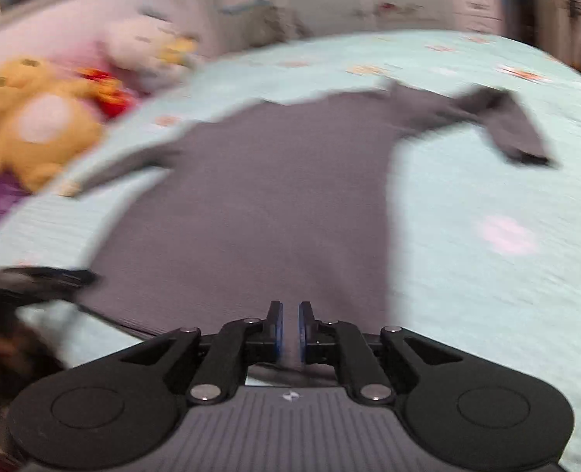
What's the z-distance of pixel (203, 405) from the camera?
2.0 in

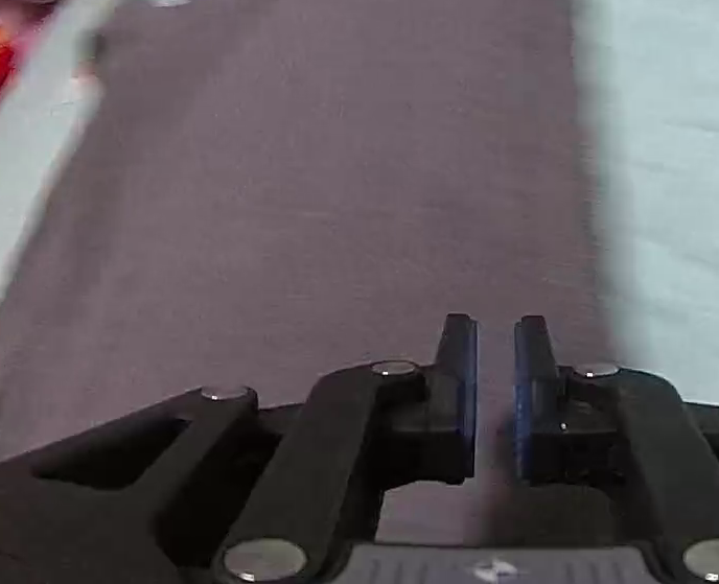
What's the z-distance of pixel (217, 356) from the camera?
10.2 in

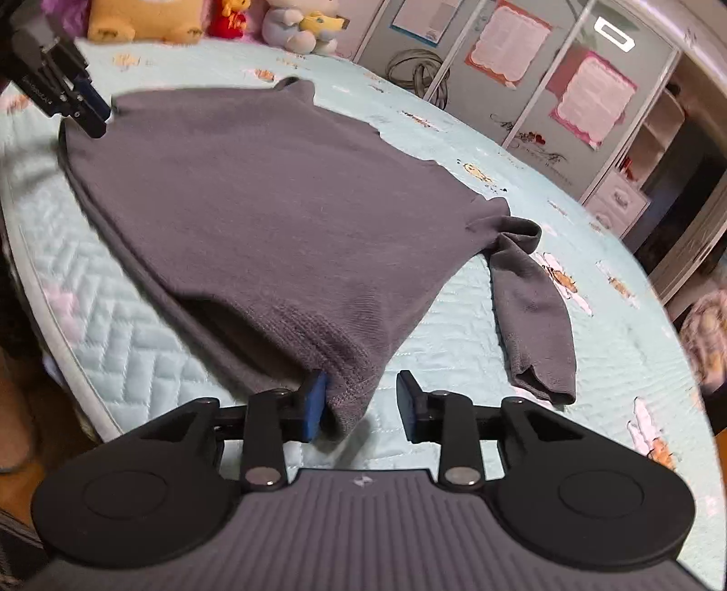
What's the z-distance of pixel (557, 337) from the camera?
11.8 in

